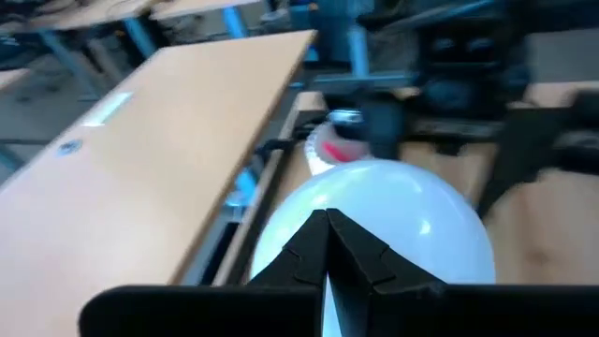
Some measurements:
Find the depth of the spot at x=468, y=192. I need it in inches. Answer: roughly 17.1 inches
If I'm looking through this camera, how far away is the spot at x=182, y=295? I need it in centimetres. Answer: roughly 3.4 centimetres
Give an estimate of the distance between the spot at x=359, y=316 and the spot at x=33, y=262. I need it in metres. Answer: roughly 0.731 metres
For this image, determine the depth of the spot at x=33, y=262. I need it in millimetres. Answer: roughly 564 millimetres
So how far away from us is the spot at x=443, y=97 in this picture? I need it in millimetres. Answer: roughly 183 millimetres
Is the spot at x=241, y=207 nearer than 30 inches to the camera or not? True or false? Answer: true
